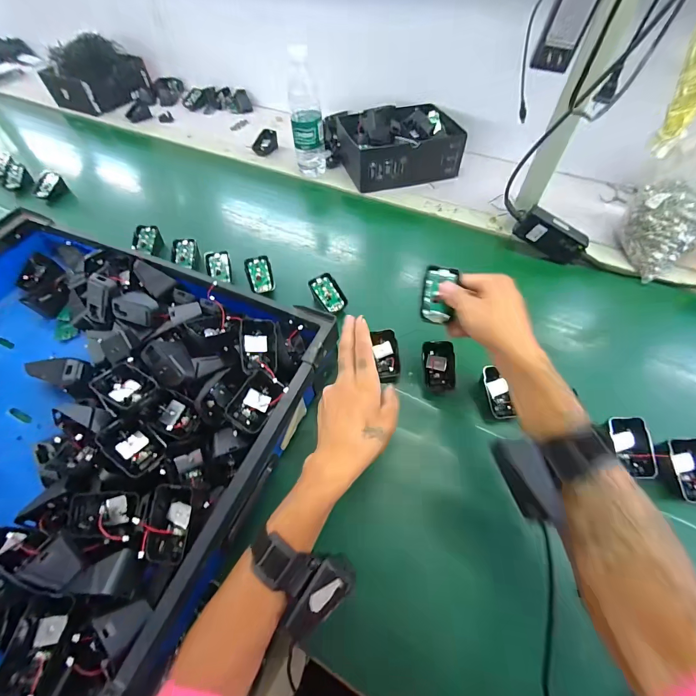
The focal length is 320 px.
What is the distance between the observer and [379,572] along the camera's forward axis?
0.470 meters

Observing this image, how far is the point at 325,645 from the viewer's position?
1.398ft

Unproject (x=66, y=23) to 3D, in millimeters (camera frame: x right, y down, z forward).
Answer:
(-1119, -1289, 1286)

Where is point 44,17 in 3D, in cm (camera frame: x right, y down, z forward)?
(-117.4, -128.2, 125.4)

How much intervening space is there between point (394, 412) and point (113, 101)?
135.6 cm

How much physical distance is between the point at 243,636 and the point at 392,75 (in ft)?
3.927

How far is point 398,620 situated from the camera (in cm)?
43.9

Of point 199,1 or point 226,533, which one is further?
point 199,1

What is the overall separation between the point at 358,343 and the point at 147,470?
0.874ft

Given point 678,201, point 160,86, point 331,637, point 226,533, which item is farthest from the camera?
point 160,86

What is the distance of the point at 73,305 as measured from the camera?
522 millimetres

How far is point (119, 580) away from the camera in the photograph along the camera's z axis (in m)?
0.302

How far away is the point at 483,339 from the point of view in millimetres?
327

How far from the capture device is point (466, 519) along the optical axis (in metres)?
0.459

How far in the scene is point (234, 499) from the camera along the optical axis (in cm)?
32.4

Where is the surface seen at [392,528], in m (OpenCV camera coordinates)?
(0.067, 0.274, 0.491)

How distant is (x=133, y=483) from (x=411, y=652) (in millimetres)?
403

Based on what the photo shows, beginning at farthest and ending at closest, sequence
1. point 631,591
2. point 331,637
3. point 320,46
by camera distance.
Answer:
1. point 320,46
2. point 331,637
3. point 631,591

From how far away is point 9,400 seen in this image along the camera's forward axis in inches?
18.75

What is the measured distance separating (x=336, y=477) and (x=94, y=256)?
1.763 feet

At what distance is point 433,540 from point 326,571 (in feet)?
0.818

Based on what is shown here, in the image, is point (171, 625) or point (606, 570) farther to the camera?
point (171, 625)
